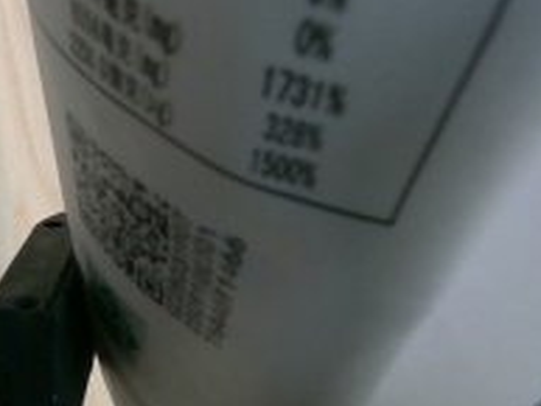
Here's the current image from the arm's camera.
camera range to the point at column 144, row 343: 6.9cm
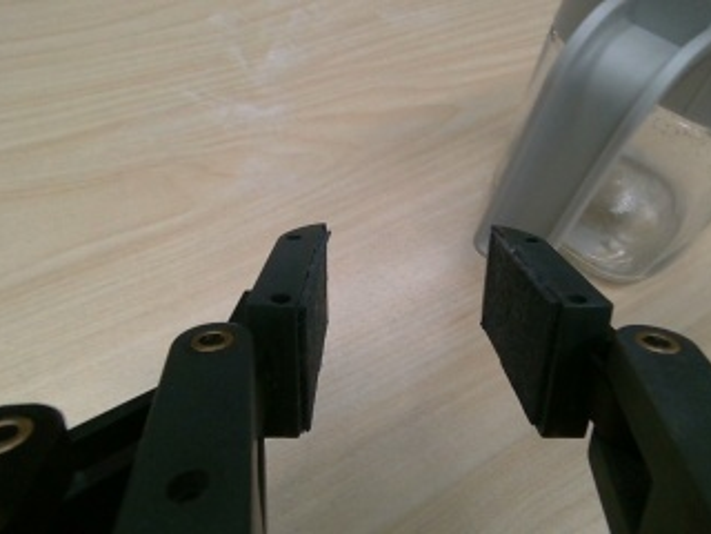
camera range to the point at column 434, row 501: 12.8cm
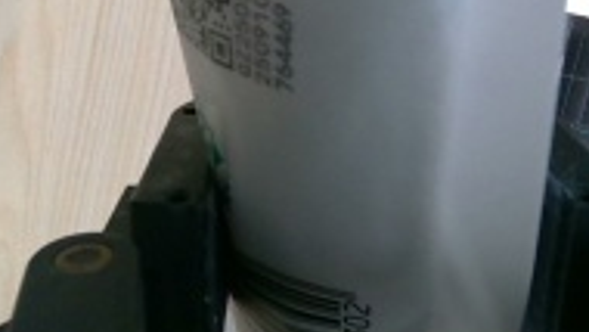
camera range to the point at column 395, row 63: 6.1cm
